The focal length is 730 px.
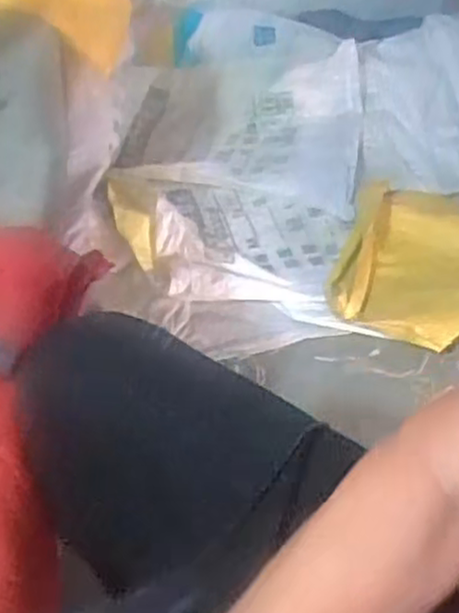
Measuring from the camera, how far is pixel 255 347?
3.821ft

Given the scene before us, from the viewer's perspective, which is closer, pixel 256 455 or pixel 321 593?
pixel 321 593

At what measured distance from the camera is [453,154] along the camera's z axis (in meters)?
1.518

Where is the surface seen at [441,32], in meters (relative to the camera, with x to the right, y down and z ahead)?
(0.436, -0.564, 1.476)

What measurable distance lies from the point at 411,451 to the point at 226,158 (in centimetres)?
125.8

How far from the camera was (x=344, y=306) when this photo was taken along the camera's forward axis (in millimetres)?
1158

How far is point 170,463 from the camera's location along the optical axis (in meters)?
0.468

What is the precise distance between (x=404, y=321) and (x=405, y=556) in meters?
0.857

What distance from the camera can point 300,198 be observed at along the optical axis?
53.65 inches

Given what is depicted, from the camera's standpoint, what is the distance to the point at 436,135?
149.5 centimetres

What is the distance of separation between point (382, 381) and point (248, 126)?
0.688m

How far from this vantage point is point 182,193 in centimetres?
140.9

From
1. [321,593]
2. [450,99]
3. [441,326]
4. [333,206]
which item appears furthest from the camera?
[450,99]

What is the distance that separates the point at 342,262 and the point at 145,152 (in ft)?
2.052

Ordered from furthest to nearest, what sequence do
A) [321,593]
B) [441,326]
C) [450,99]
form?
[450,99] > [441,326] > [321,593]

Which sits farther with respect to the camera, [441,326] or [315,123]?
[315,123]

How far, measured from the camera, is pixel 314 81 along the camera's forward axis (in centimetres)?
150.6

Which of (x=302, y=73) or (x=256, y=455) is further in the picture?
(x=302, y=73)

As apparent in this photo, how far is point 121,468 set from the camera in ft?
1.524

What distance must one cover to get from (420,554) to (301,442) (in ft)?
0.521

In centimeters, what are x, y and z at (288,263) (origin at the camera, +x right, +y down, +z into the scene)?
(10.4, -7.6, 127.6)

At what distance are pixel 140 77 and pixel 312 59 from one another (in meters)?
0.368

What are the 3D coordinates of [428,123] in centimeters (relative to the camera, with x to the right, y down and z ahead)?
(41.3, -38.1, 149.3)
